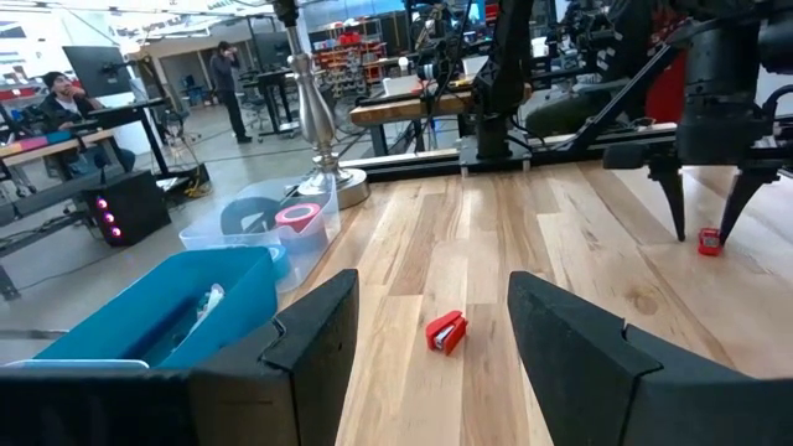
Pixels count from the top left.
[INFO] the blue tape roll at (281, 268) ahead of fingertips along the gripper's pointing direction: 32 centimeters
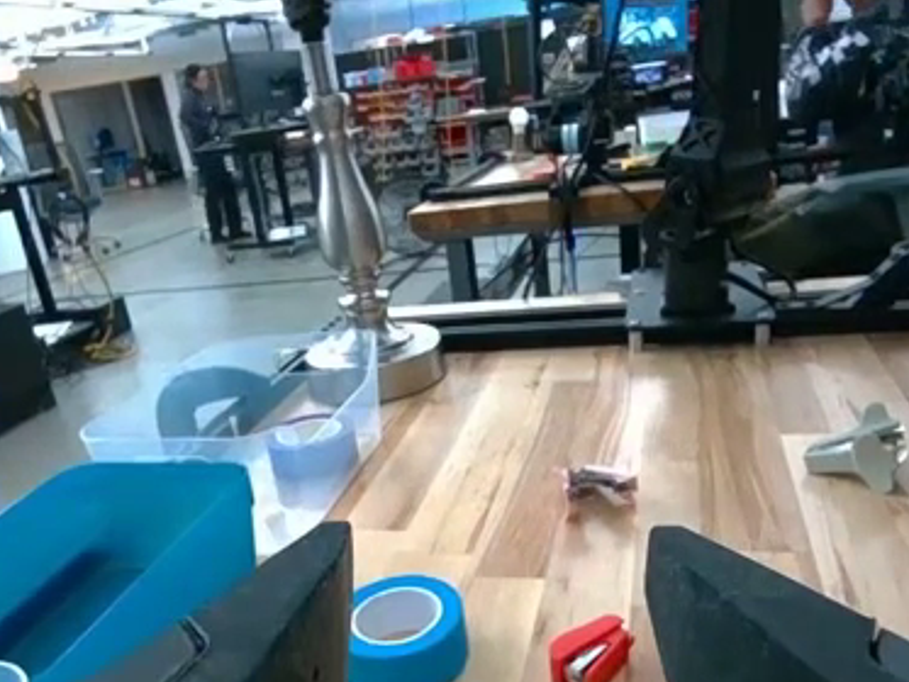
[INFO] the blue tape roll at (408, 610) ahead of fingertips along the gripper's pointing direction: 23 centimeters
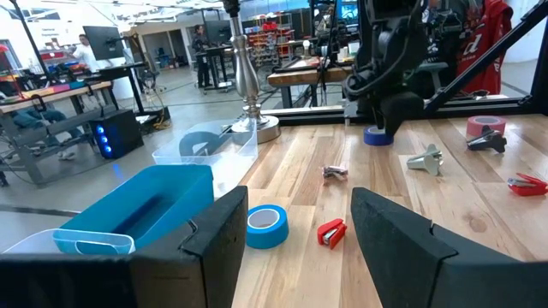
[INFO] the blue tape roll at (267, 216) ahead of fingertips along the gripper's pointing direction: 23 centimeters
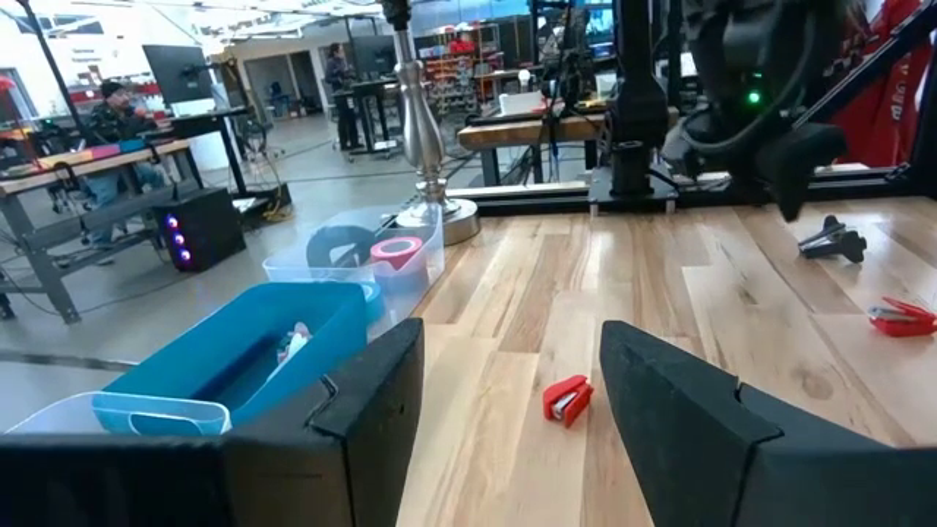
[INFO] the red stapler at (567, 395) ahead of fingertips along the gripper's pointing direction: 20 centimeters
